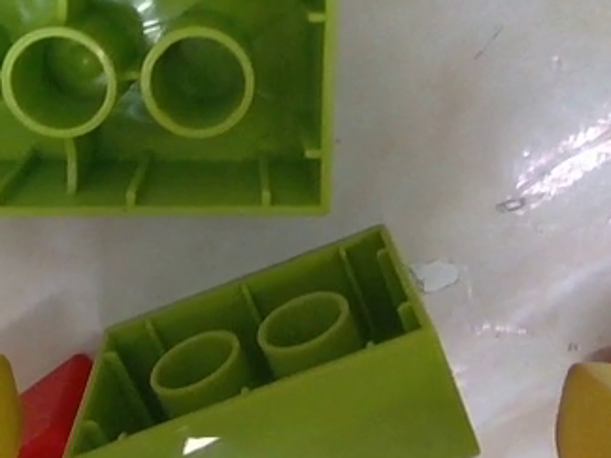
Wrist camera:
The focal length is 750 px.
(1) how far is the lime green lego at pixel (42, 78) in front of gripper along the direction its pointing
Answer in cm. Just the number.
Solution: 2.0
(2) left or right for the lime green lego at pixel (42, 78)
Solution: left
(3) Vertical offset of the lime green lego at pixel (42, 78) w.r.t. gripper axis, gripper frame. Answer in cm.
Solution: up: 3.5
